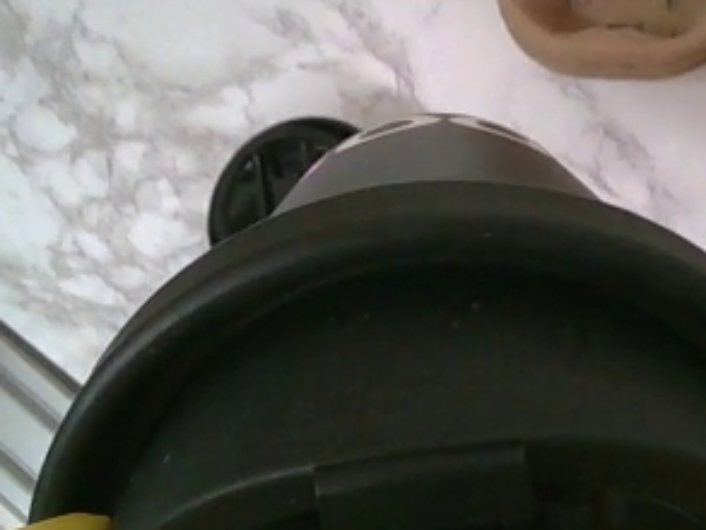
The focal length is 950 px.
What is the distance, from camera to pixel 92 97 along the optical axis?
1.737 ft

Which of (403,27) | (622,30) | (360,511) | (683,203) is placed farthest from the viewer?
(403,27)

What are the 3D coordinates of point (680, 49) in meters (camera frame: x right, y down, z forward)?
(0.135, -0.089, 0.375)

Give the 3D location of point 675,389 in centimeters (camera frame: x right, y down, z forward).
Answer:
(2.8, 1.1, 8.1)

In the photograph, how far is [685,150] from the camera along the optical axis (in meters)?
0.428

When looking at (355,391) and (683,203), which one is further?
(683,203)

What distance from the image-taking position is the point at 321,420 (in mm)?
78

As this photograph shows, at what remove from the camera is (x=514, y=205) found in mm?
87

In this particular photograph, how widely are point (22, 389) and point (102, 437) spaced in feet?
1.457

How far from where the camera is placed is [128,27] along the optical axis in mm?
531

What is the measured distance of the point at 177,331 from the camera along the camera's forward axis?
90mm

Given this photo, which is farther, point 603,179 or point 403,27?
point 403,27

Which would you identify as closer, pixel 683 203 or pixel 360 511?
pixel 360 511

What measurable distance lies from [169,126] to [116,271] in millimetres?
80

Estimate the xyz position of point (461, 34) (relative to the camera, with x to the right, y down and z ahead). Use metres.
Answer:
(0.055, -0.117, 0.471)

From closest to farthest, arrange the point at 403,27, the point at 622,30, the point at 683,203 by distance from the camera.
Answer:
the point at 622,30, the point at 683,203, the point at 403,27

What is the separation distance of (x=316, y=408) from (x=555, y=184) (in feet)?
0.186

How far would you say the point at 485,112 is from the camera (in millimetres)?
461

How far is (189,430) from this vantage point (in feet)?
0.284

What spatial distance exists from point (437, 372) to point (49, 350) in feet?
1.514

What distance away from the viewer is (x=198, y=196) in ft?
1.640

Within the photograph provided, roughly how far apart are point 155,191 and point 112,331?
0.246 feet

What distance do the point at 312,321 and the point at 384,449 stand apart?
0.79 inches
